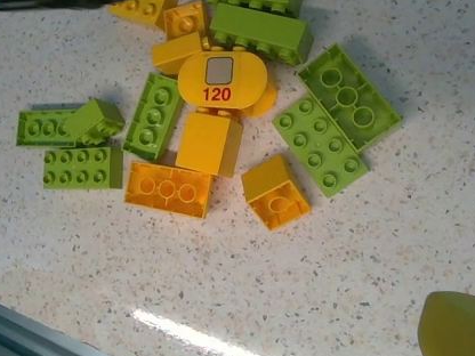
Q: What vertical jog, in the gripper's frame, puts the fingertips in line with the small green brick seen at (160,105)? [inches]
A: 1.8in down.
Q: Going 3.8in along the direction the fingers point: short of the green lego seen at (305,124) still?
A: Yes.
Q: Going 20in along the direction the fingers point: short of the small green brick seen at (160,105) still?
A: No.
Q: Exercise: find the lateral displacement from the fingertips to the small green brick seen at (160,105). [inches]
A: 1.0in left.
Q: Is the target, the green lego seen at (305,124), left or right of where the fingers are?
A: Right.
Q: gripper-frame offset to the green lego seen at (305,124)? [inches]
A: 2.9in right, 1.7in down and 8.0in forward.
